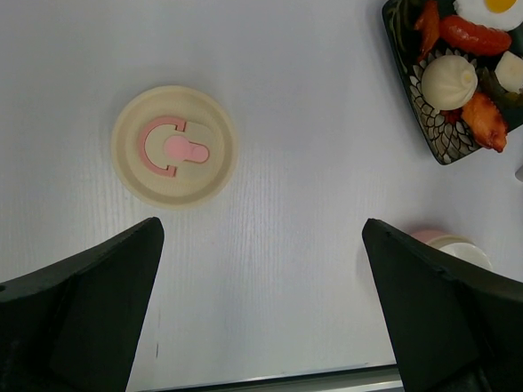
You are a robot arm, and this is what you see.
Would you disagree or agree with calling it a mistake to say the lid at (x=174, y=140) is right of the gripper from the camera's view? Agree
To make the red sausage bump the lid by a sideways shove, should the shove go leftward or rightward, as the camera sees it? Leftward
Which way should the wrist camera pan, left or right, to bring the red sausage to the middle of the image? Right
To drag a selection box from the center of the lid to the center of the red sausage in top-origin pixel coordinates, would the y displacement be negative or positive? Negative
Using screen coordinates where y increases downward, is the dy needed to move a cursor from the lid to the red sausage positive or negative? Negative
